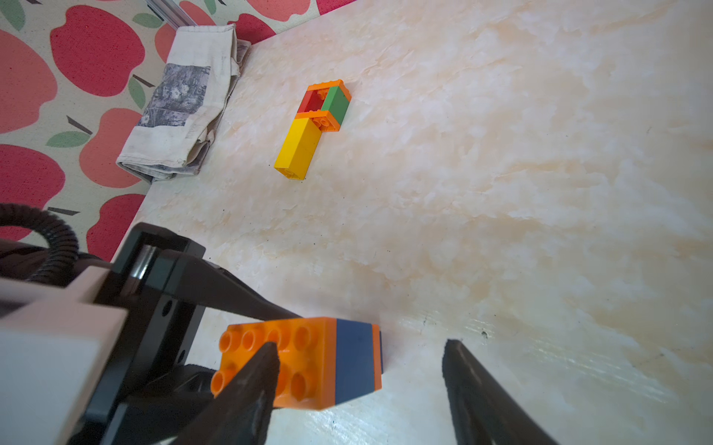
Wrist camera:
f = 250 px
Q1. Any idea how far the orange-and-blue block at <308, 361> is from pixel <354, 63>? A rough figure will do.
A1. Looks like 16 inches.

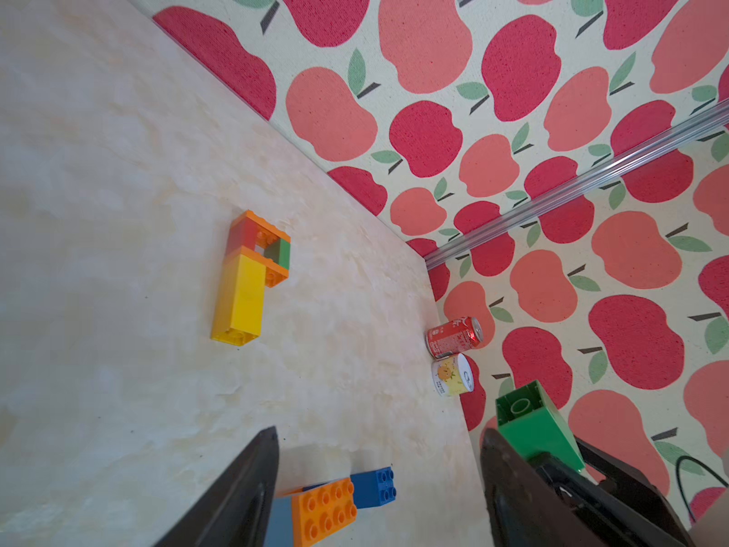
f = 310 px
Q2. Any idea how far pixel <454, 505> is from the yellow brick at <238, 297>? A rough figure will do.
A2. Looks like 20 inches.

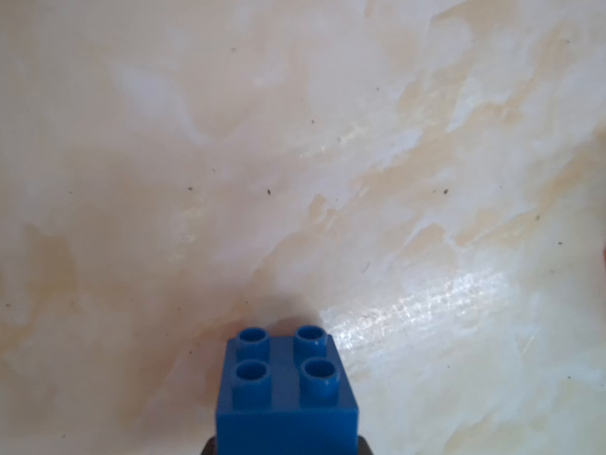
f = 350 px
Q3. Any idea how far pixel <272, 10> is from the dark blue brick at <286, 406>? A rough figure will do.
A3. Looks like 4 inches.

